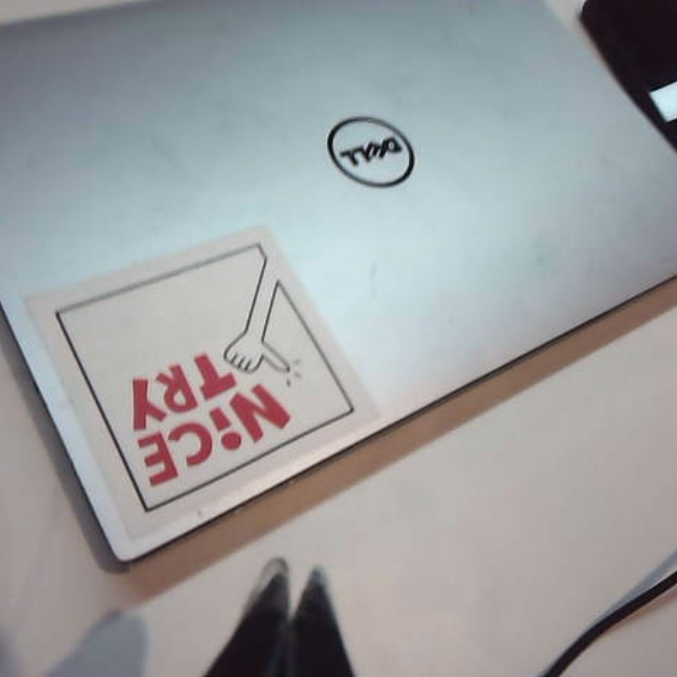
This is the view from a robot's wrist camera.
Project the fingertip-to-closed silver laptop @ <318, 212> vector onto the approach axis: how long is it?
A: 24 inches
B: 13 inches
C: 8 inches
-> C
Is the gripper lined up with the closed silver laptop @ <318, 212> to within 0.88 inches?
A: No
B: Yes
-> B
